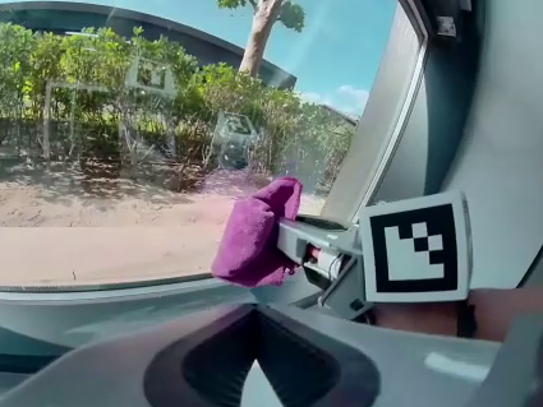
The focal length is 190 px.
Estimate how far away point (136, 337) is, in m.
0.064
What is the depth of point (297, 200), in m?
0.209
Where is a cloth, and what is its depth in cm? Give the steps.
Location: (257, 235)
Edges: (250, 286), (261, 188)
Apparent size = sqrt((261 - 250)**2 + (286 - 188)**2) = 99 px
Physical size ~ 11.6 cm
Depth = focal length * physical size / apparent size = 190 * 11.6 / 99 = 22.3 cm
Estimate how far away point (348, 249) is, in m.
0.134
